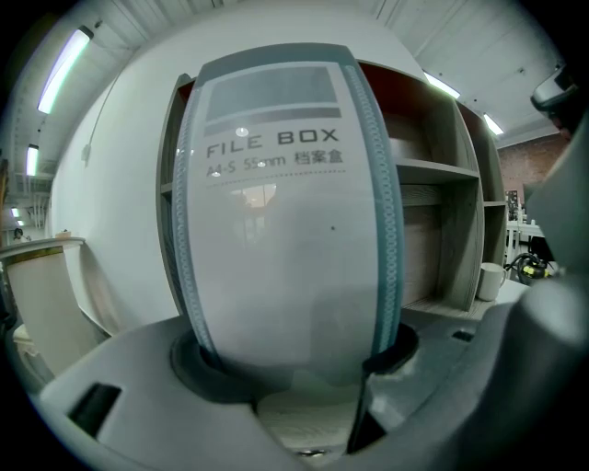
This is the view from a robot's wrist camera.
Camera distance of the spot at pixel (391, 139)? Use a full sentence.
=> Along the camera's viewing axis, the spot at pixel (391, 139) is 10.6 inches out.
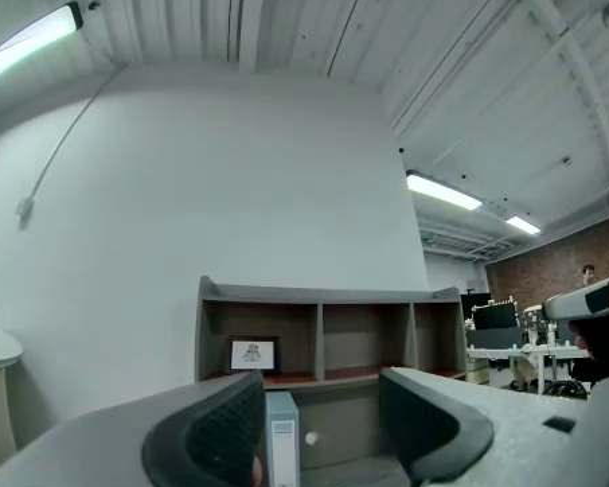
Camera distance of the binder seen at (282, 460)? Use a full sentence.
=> Along the camera's viewing axis, the binder seen at (282, 460) is 10.4 inches out.
